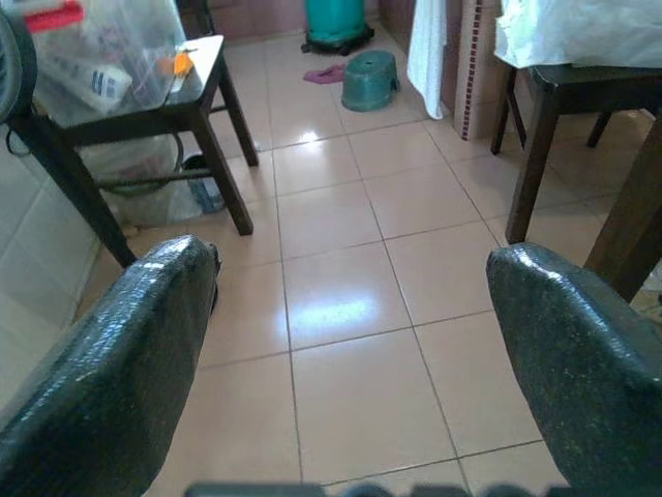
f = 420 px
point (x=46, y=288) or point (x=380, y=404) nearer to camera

point (x=380, y=404)

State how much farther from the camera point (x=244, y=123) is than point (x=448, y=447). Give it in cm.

about 55.7 cm

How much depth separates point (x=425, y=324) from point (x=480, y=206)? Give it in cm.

about 19.8 cm

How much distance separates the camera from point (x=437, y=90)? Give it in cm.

about 133.6 cm

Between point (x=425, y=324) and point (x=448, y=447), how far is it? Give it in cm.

about 24.9 cm

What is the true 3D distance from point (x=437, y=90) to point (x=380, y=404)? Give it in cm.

about 98.5 cm

